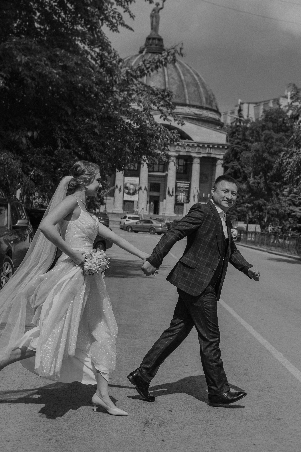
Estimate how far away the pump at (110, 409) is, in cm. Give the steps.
Edges: (93, 395), (127, 415)
Physical size ≈ 27.0 cm
Size in the image = sqrt((127 - 93)^2 + (415 - 395)^2) = 39 px
Focal length ≈ 730 px
Depth = focal length * physical size / size in the image = 730 * 27.0 / 39 = 505.4 cm
